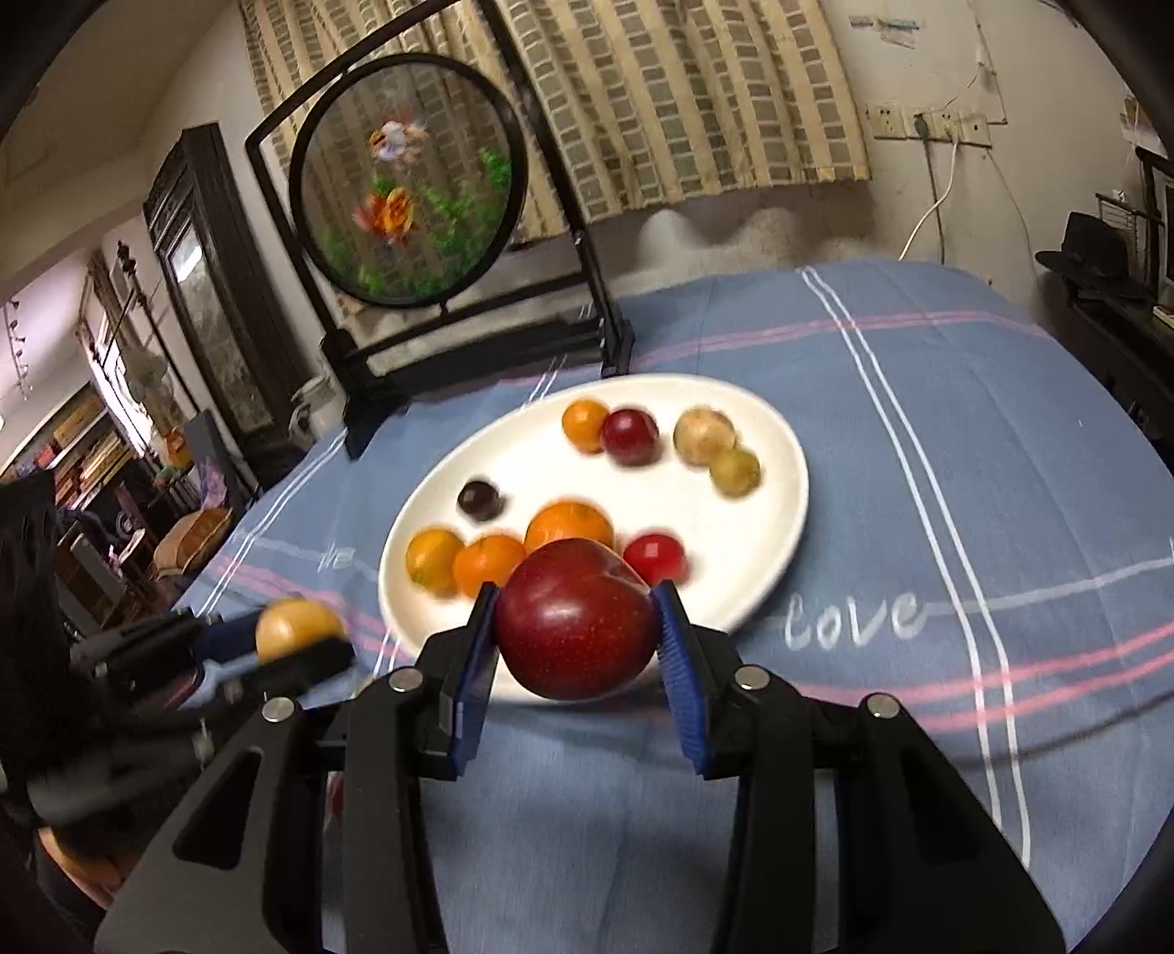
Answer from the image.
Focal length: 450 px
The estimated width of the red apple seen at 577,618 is 4 centimeters.
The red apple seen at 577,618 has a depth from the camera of 10 centimeters.
